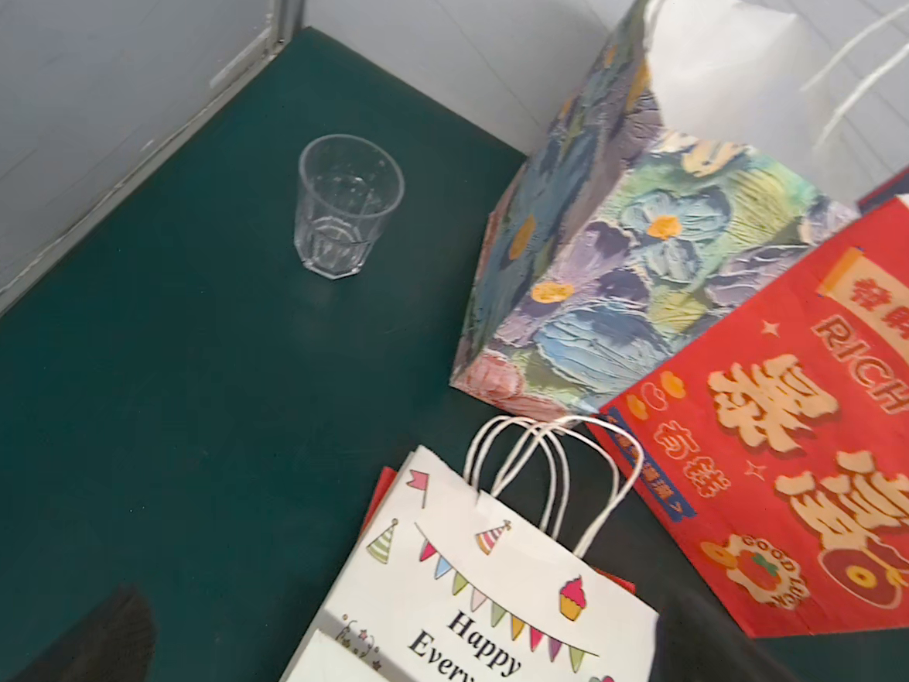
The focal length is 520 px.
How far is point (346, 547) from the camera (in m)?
0.35
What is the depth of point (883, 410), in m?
0.29
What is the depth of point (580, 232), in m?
0.28
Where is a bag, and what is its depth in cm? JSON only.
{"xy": [479, 616], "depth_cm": 33.7}
